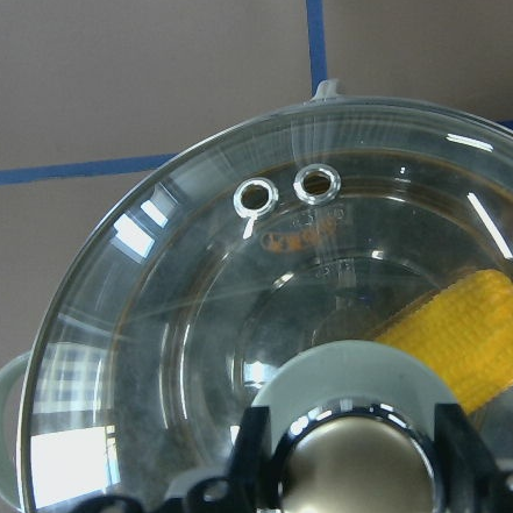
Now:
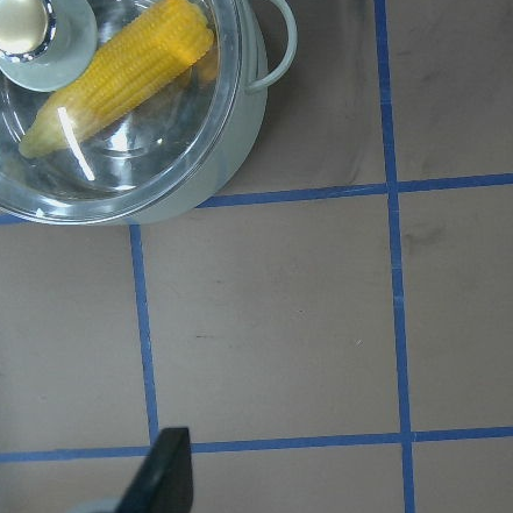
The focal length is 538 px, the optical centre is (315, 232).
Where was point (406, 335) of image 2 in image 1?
out of view
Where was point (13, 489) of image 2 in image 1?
out of view
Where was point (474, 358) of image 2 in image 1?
out of view
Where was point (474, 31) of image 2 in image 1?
out of view
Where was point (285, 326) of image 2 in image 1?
out of view
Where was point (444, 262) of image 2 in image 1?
out of view
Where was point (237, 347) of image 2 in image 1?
out of view
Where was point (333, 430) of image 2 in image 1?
out of view
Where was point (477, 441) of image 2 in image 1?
out of view
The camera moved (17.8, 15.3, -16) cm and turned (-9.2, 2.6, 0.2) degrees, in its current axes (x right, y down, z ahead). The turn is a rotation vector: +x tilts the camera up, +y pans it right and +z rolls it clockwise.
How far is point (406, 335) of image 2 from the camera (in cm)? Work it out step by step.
Match in image 1: out of view, so can't triangulate
Estimated depth ≈ 50.4 cm
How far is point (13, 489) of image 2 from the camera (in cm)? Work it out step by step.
Match in image 1: out of view, so can't triangulate
Estimated depth ≈ 53.8 cm
